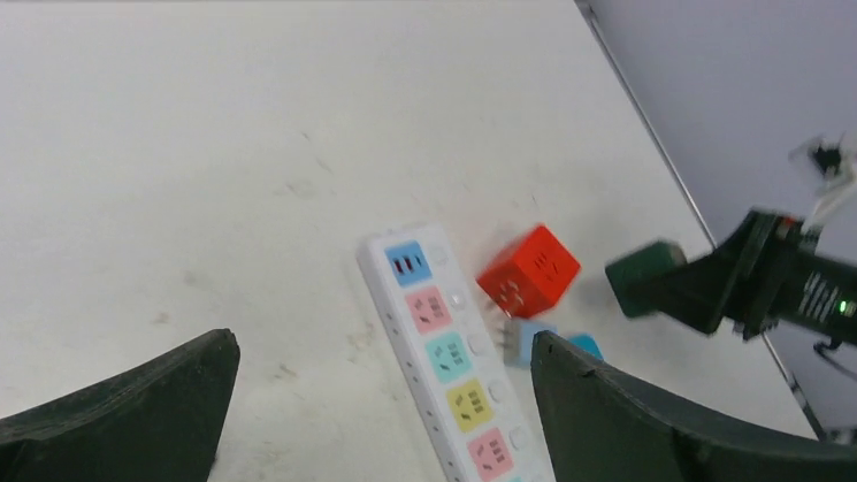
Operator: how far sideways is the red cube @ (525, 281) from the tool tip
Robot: Approximately 4.5 in to the right.
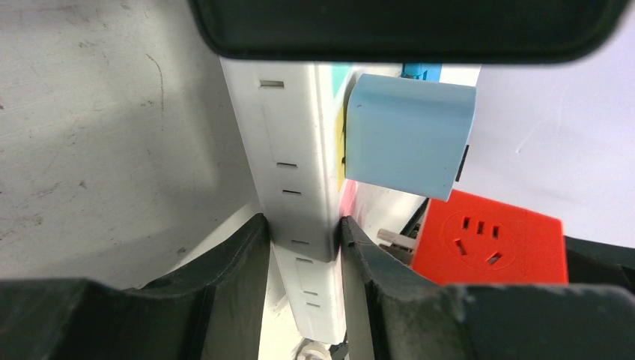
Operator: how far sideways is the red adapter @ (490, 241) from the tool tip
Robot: Approximately 3.2 in to the right.
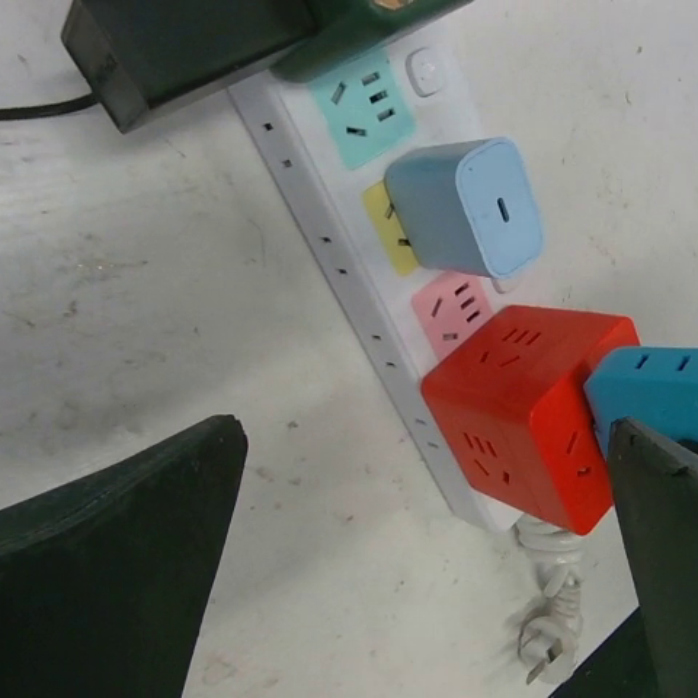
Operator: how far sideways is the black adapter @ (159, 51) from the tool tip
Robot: Approximately 2.4 in to the left.
